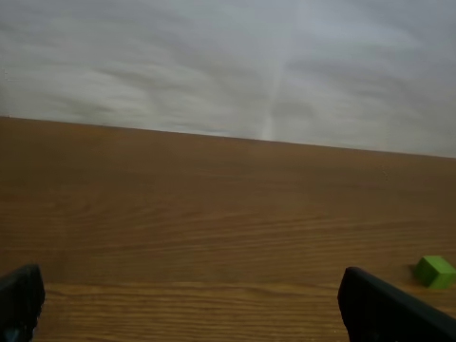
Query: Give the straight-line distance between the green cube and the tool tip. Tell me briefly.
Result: It measures 39.0 centimeters.
